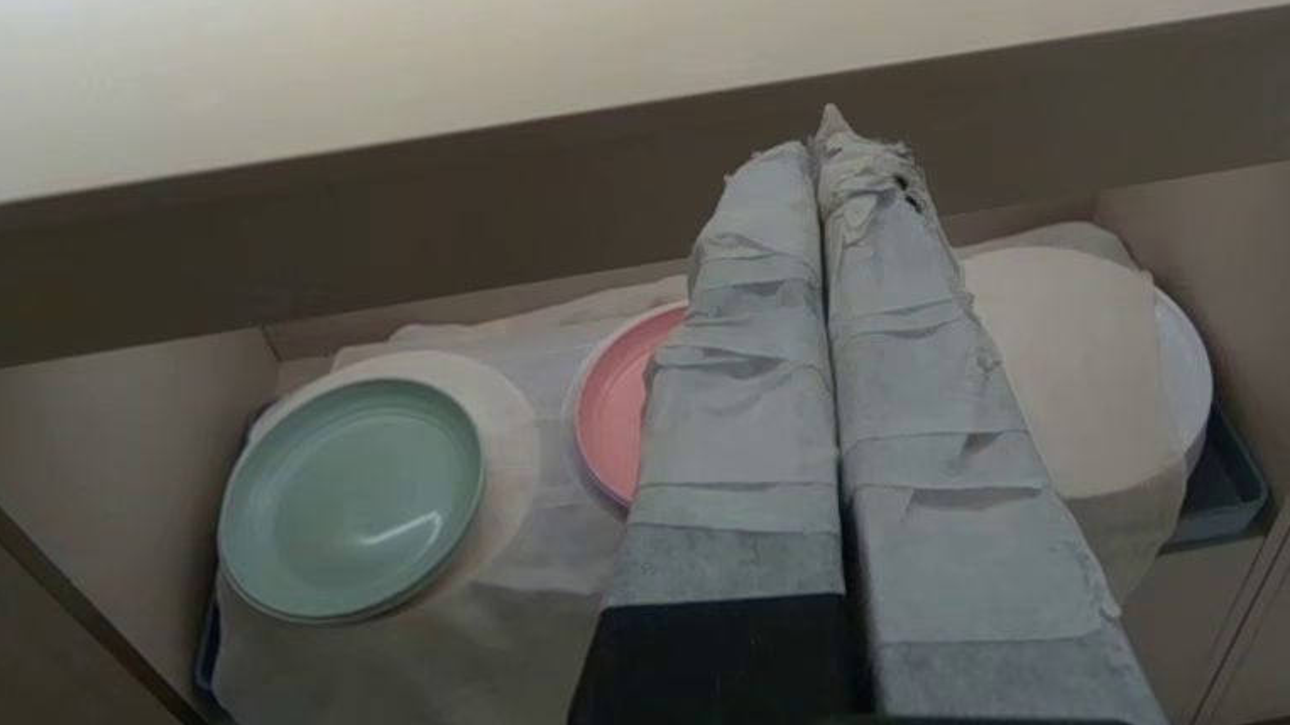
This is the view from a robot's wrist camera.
Q: right or left: where does the pink plate at 612,379 have to go to get to the mint-green plate at 357,480?
A: left
Q: I need to know whether the mint-green plate at 357,480 is too wide for fingers that open to 4 inches. Is it? Yes or no?
A: Yes
